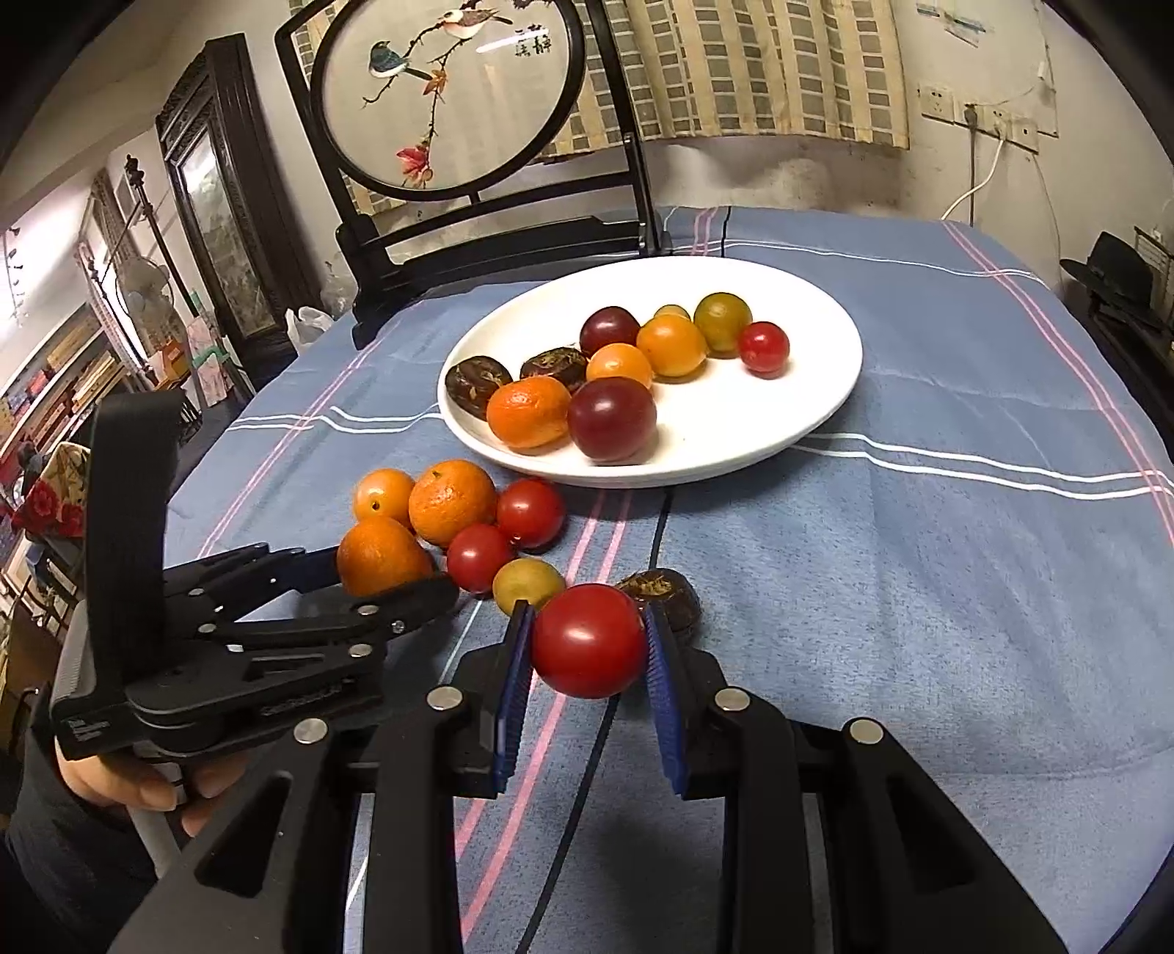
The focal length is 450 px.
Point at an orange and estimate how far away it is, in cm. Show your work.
Position in the image: (454, 494)
Endpoints: (411, 520), (491, 479)
Apparent span = sqrt((491 - 411)^2 + (520 - 479)^2) = 90 px
Physical span: about 4.2 cm
Depth = focal length * physical span / apparent span = 450 * 4.2 / 90 = 21.0 cm
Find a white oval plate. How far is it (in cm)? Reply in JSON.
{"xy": [719, 422], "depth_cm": 22.4}
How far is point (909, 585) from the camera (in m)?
0.144
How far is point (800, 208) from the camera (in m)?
0.800
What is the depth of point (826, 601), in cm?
15.2
